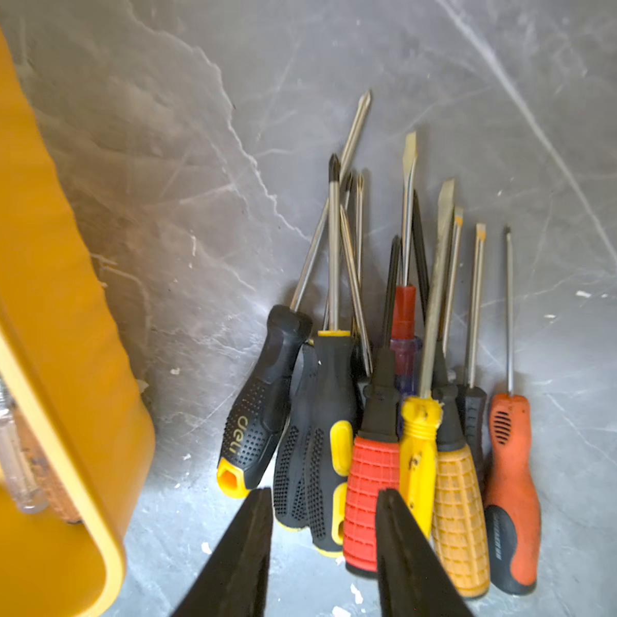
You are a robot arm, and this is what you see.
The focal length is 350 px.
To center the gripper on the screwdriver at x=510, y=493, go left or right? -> right
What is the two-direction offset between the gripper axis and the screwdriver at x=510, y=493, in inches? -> right by 3.5; down by 2.0
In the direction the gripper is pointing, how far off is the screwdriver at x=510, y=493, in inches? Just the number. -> 1.7
